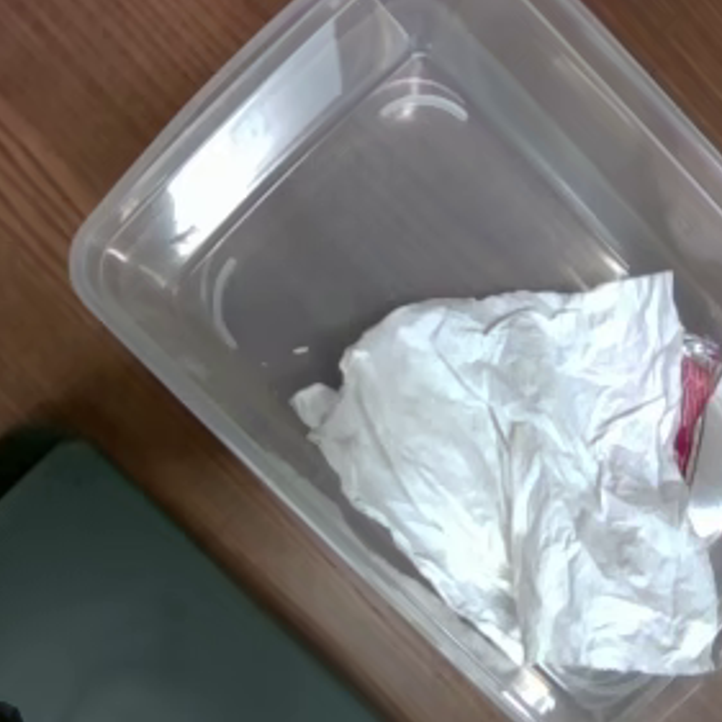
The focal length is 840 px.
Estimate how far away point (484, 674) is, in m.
0.350
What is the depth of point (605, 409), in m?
0.347
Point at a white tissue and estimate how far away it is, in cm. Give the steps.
Pixel: (497, 420)
Opposite edges: (480, 302), (525, 662)
Apparent span = √((525 - 480)² + (662 - 302)²) = 363 px
Actual span ≈ 14.4 cm
Depth = focal length · actual span / apparent span = 840 · 14.4 / 363 = 33.3 cm
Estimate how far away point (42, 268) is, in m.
0.360
